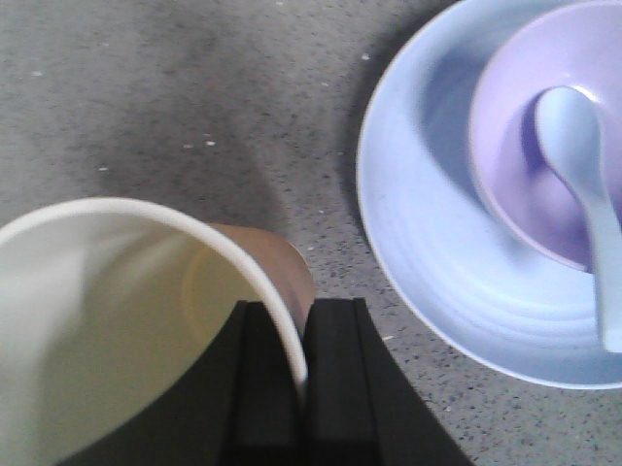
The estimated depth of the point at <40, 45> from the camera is 32.1 cm.
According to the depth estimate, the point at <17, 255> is 10.7 cm from the camera.
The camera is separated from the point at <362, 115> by 29.4 cm.
